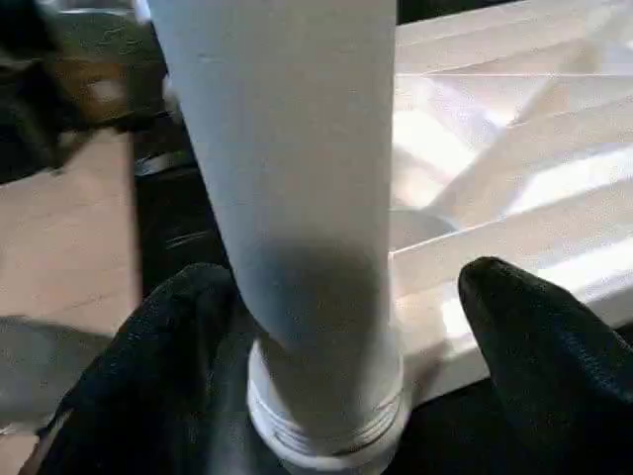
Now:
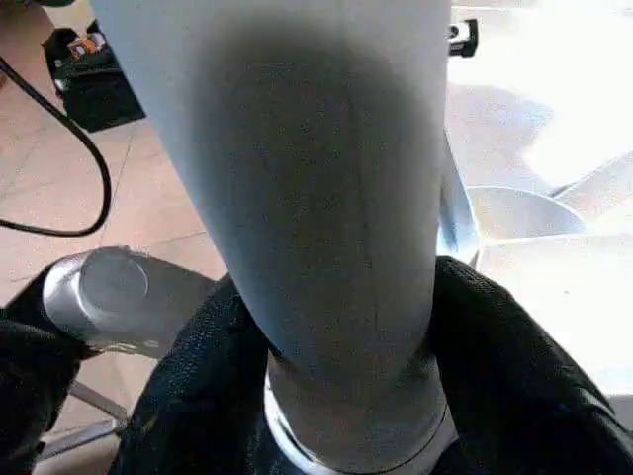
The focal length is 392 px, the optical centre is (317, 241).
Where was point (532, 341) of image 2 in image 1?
on the gripper
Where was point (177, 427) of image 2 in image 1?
on the gripper
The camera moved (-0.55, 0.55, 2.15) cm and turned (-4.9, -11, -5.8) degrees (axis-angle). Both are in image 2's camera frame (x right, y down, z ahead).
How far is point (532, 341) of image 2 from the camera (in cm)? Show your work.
Match in image 1: it moves with the camera, so can't triangulate
Depth by eye ≈ 7.0 cm
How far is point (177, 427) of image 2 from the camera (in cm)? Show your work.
Match in image 1: it moves with the camera, so can't triangulate
Depth by eye ≈ 6.4 cm
